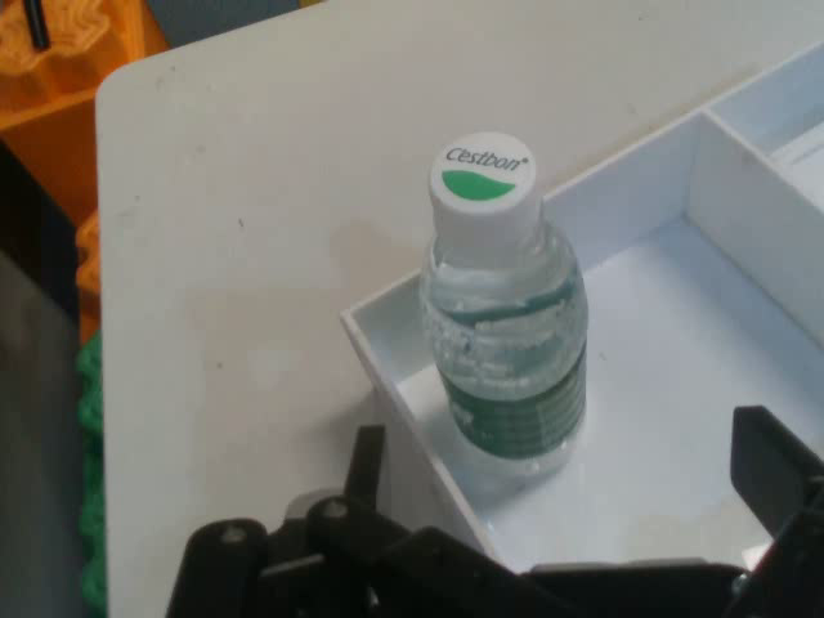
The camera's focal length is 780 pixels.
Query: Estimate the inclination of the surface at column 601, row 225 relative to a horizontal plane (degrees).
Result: 89°
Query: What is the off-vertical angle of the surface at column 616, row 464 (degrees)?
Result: 89°
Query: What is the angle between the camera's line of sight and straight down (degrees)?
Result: 34°
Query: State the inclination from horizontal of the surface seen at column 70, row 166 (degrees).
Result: 88°
